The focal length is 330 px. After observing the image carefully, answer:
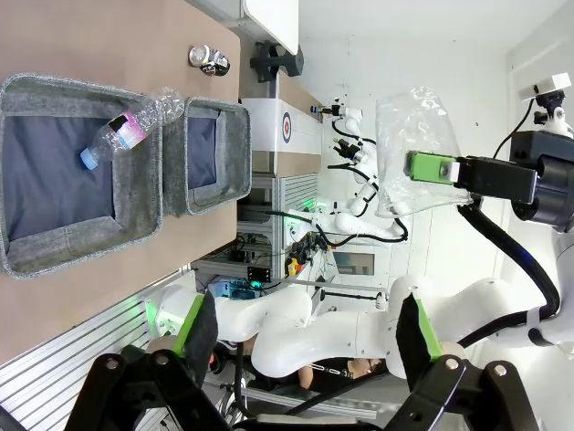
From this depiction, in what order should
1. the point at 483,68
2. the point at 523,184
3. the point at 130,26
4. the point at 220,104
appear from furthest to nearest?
the point at 483,68
the point at 220,104
the point at 130,26
the point at 523,184

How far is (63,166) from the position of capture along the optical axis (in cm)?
38.9

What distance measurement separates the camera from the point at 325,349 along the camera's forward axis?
27.05 inches

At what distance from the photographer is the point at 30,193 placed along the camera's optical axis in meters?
0.338

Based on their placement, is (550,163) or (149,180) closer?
(550,163)

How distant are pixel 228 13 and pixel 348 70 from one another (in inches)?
58.70

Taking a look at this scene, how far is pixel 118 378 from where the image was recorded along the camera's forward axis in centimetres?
8.4

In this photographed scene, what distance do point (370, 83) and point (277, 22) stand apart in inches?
87.63

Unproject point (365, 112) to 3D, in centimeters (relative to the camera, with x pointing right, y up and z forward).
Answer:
(79.1, 104.1, 319.0)

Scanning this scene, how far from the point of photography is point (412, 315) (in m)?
0.119

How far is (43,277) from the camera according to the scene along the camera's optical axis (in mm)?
368

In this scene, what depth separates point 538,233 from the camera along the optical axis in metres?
2.116

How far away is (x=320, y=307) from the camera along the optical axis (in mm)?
2963

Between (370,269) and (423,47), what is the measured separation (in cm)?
225.2

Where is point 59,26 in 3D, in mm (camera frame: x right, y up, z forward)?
(-322, 269, 333)

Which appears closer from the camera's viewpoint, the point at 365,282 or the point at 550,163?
the point at 550,163

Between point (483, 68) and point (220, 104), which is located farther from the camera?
point (483, 68)

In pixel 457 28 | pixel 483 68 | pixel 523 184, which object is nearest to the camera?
pixel 523 184

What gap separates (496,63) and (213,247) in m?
3.246

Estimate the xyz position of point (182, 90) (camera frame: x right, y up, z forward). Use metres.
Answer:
(-0.224, 0.266, 0.650)

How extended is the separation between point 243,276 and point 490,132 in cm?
264.5

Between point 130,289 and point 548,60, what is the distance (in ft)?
9.711

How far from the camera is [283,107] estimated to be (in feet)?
5.880
